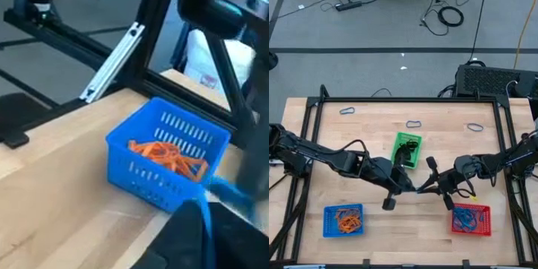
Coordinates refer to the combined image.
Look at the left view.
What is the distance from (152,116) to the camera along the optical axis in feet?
1.60

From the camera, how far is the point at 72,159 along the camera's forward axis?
422 millimetres

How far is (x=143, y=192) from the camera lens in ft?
1.27

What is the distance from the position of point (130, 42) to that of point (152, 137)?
0.573ft

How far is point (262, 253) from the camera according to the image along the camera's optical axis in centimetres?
7.0

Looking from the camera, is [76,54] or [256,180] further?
[76,54]

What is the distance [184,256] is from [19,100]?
198.2 cm

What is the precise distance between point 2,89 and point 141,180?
1.77 meters

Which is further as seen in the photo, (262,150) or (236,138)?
(236,138)

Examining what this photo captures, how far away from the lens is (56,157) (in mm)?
417

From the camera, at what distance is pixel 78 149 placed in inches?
17.45

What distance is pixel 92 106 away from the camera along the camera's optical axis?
544 mm

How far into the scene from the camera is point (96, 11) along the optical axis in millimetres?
3316

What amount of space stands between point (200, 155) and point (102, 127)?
0.14 metres

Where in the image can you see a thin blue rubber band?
(231,193)

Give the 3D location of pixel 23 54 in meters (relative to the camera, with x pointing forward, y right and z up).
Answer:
(2.420, -0.698, 0.501)

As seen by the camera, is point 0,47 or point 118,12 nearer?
point 0,47

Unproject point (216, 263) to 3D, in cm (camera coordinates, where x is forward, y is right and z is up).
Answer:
(8.3, 1.9, -3.0)
